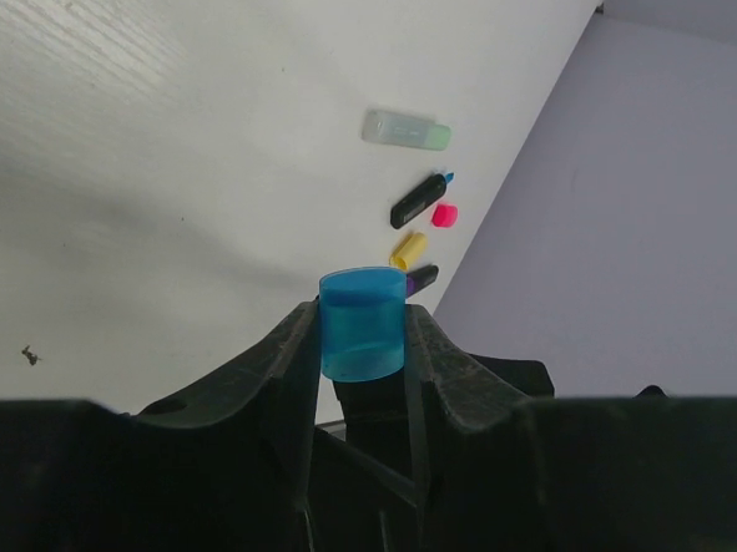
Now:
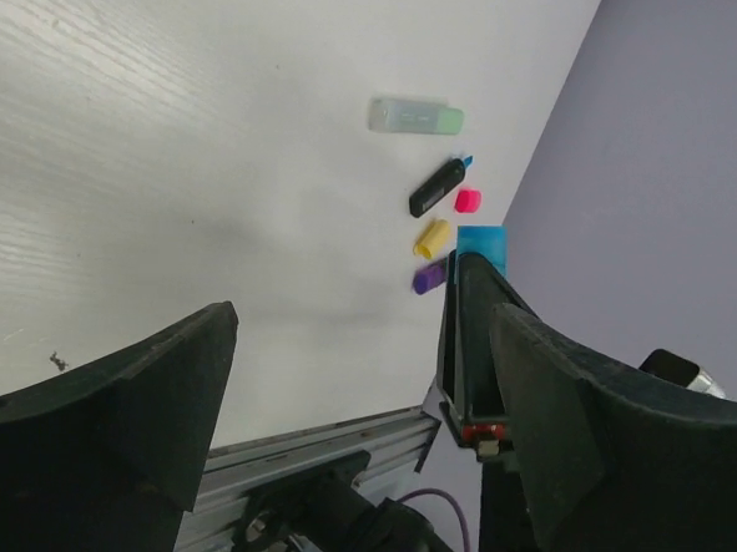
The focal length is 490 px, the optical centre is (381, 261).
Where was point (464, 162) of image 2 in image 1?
[446, 178]
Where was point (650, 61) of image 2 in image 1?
[623, 97]
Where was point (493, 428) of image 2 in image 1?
moved
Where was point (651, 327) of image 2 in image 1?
[606, 350]
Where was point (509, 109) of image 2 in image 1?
[491, 129]
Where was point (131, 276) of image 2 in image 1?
[115, 270]
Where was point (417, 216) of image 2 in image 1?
[396, 227]
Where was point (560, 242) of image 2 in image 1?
[526, 262]
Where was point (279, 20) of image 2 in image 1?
[290, 24]
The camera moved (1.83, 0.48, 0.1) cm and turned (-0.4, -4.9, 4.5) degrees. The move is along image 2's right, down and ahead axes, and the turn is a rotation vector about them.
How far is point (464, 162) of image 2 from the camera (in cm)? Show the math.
In image 1: (446, 178)
Lens distortion: small
Corrected for the turn = (446, 178) rotated by (0.4, 4.9, -4.5) degrees = (482, 167)
Disparity in x = 482 - 464 = 18 px
Pixels from centre = 482 - 381 = 101 px
Depth = (focal length * move right - pixels from centre * move ahead) / disparity = (490 * 1.83 - 101 * 0.1) / 18 = (896.7 - 10.1) / 18 = 886.6 / 18 = 49.3 cm
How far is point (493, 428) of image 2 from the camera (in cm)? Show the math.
In image 1: it moved, so can't triangulate
Estimated depth ~ 22.7 cm
